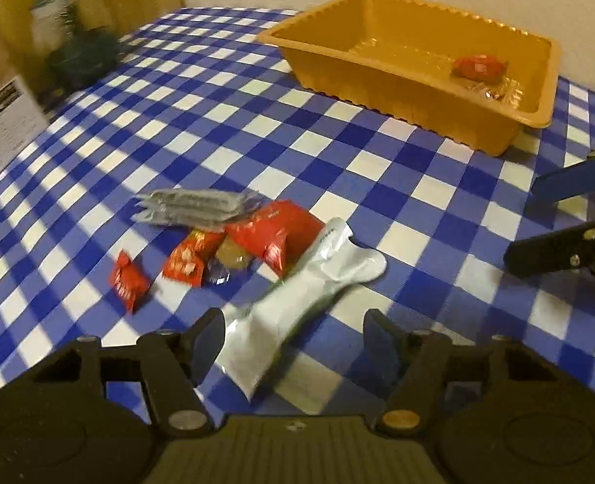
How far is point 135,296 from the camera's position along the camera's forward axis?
22.4 cm

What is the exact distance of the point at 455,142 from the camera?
28.9 centimetres

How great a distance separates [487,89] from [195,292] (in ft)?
1.069

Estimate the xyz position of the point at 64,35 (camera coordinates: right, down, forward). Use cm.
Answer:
(-33.0, -28.7, 37.6)

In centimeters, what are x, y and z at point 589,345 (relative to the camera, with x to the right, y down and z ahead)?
(18.6, 6.8, 17.0)

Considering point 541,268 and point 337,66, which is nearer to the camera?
point 541,268

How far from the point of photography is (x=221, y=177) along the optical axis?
0.966 ft

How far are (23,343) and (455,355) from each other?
28.7cm

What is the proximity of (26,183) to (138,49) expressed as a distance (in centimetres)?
31.7

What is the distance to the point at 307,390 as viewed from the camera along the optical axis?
18.8 centimetres

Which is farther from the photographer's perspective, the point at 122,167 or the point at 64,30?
the point at 64,30

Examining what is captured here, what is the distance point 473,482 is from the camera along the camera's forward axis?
42 mm

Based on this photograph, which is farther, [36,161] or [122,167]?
[36,161]

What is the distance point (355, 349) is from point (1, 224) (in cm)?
37.4

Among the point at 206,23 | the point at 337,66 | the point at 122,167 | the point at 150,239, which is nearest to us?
the point at 150,239

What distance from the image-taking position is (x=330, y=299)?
0.714 feet

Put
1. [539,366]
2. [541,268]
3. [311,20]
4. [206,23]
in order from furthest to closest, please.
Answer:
[206,23], [311,20], [541,268], [539,366]

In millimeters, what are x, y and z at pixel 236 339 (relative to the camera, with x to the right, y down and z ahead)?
(-34, 54, 197)

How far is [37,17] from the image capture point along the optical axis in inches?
13.25

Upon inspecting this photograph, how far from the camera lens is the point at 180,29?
21.20 inches

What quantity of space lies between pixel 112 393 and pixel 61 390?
0.157 metres

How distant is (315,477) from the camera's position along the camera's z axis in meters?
0.048

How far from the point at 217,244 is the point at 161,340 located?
0.147 metres
